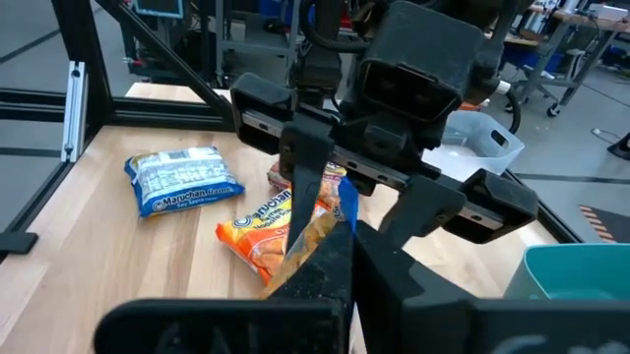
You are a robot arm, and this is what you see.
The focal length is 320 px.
Which of these is closer to the viewer: the spot at pixel (182, 222) or the spot at pixel (437, 72)?
the spot at pixel (437, 72)
Now determine: the spot at pixel (587, 194) or the spot at pixel (552, 98), which is farther from the camera?
the spot at pixel (552, 98)
Judging from the image, how far is the spot at pixel (399, 120) from the spot at pixel (437, 72)?
4.1cm
Depth estimate for the spot at pixel (399, 120), please.
17.6cm
Of the spot at pixel (597, 40) and the spot at pixel (178, 121), which is a longer way from the camera?
the spot at pixel (597, 40)
